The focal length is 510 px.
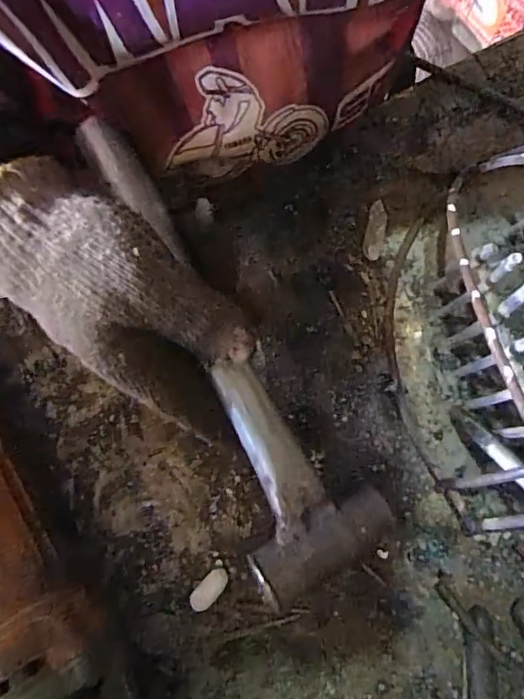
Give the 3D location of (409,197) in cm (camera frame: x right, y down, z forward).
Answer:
(9.5, -9.8, 33.0)

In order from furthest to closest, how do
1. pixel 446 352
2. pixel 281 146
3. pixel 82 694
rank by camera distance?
pixel 446 352 → pixel 281 146 → pixel 82 694

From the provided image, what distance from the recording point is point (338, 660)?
0.895 ft

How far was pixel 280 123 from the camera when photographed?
0.256 meters

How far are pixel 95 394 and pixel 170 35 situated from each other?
7.53 inches

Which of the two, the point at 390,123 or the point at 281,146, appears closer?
the point at 281,146

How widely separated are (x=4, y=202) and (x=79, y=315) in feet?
0.183

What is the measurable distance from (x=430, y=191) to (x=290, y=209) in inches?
3.68

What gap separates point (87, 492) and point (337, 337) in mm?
172

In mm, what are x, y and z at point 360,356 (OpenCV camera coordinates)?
(60, 4, 311)

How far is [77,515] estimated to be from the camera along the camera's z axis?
0.935 feet

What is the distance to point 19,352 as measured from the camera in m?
0.304

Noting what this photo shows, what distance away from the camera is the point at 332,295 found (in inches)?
12.53

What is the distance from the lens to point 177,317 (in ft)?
0.701

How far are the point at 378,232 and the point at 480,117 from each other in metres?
0.110

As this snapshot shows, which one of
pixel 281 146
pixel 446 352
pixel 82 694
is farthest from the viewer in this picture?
pixel 446 352

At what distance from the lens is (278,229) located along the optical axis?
322mm

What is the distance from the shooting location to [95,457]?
0.293 m

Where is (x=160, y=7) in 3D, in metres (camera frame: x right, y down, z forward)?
(-0.038, -0.127, 0.190)

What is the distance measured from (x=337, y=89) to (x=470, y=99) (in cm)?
13.8

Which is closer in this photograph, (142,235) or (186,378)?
(142,235)

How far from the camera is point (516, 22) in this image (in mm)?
1156
